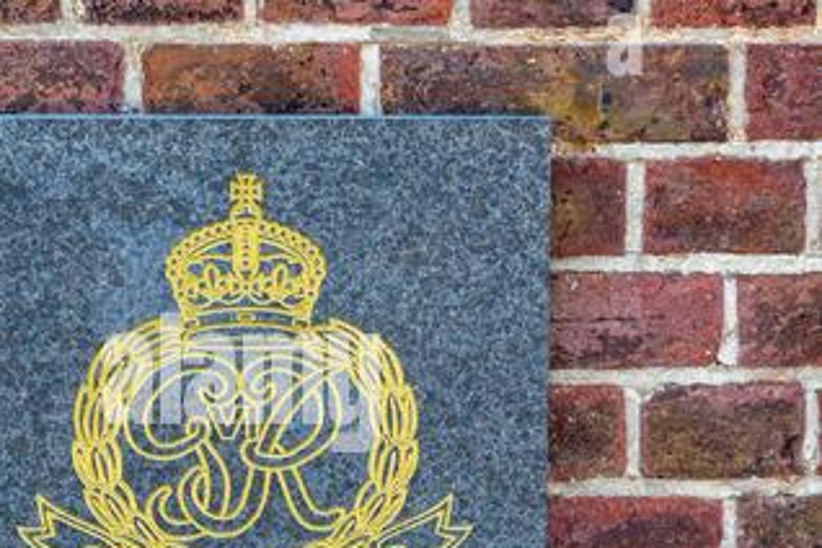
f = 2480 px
Please report the distance between the lens and the weathered brick located at (567, 89). Measure in feet. Reply in plain English.
The camera is 5.2 ft from the weathered brick located at (567, 89).

i need the depth for the point at (37, 78)
Measure in feet. Reply in plain English.
The point at (37, 78) sits about 5.2 ft away.

Where along the depth axis is the grey speckled stone plaque located at (244, 417), counting from the camera in feet? Reply in plain English.
Roughly 5.2 ft from the viewpoint.

Distance from the weathered brick located at (567, 89) to the grey speckled stone plaque located at (244, 417) in feet? Reply in plain English.
Looks like 1.0 ft.

The point at (389, 120) — depth in feet? Reply in plain English.
5.1 ft or so.

Could you tell me how far apart the point at (37, 78) and the point at (432, 78) really are in feet? Reply in plain English.
approx 0.8 ft

Give the depth of the point at (432, 78) relative to the camera. Measure in feet. Reply in plain English.
Approximately 5.2 ft.

Could you estimate how far the point at (396, 412) is from the camera in feet? Reply in plain English.
Somewhere near 5.2 ft.

